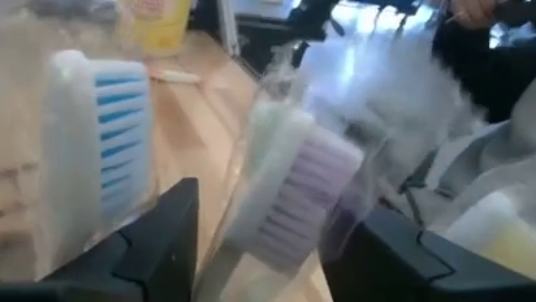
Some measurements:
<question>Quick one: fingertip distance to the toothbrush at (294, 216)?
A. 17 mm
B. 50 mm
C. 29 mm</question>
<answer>C. 29 mm</answer>
